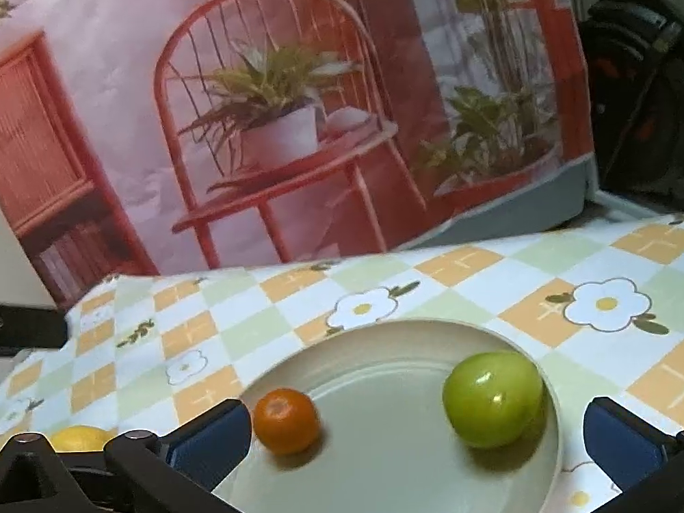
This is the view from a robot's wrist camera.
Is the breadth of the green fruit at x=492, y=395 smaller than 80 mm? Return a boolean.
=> True
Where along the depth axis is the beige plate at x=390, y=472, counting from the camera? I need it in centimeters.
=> 24.6 cm.
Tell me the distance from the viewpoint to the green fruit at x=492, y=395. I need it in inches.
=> 8.7 in.
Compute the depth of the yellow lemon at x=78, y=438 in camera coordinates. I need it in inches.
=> 9.9 in.
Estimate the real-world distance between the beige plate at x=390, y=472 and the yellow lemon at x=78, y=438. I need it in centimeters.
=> 19.4 cm.
